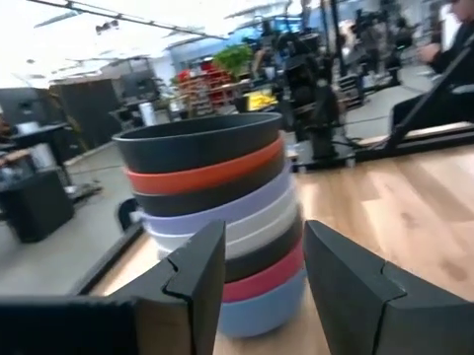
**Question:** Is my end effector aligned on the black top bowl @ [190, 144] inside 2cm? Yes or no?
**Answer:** no

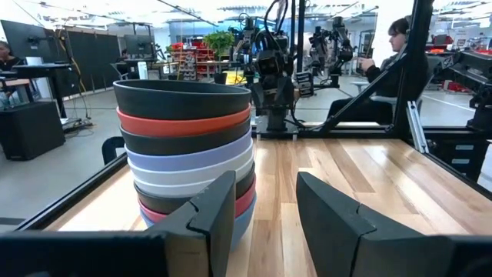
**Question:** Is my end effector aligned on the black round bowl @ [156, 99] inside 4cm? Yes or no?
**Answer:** no

